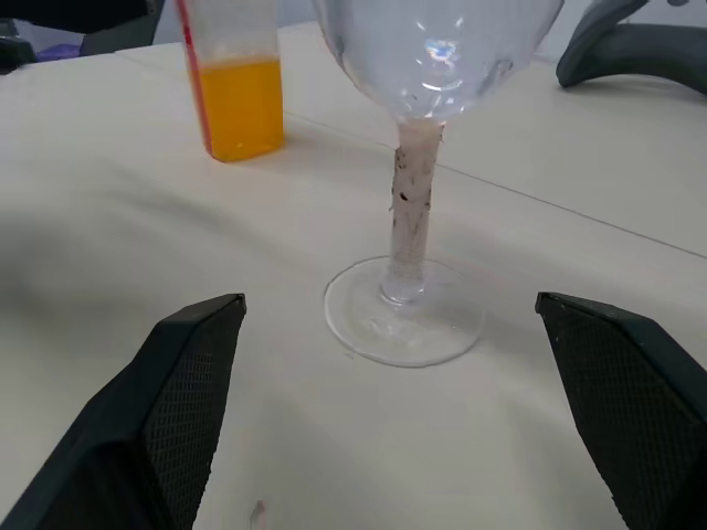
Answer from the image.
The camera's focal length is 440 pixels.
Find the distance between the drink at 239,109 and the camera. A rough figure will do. 12 in
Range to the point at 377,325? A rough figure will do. 7 in
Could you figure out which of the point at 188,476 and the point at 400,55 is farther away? the point at 400,55
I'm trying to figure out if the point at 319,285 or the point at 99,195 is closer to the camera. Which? the point at 319,285
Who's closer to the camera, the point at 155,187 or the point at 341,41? the point at 341,41
